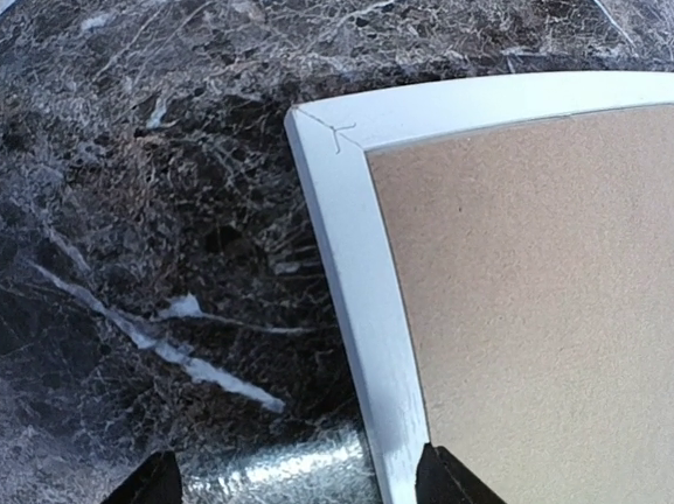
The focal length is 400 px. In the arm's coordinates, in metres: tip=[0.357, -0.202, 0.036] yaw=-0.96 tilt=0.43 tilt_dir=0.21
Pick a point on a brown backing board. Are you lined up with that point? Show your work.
Brown backing board: pixel (529, 230)
Spot straight below the gripper: (286, 436)
Error right in the image ≈ 0.080 m
Error up in the image ≈ 0.062 m
Image right, in the arm's axes = (cos(yaw), sin(yaw)) = (cos(-0.96), sin(-0.96)) = (0.574, -0.819)
Image up, in the arm's axes = (-sin(yaw), cos(yaw)) = (0.819, 0.574)
Move = error right × image right + error up × image up = 0.080 × (0.574, -0.819) + 0.062 × (0.819, 0.574) = (0.097, -0.030) m
New position = tip + move = (0.357, -0.202) + (0.097, -0.030) = (0.454, -0.232) m
Distance to move = √(0.097² + (-0.030)²) = 0.102 m
Lined up (within 0.02 m)? 0.102 ≥ 0.02, so no
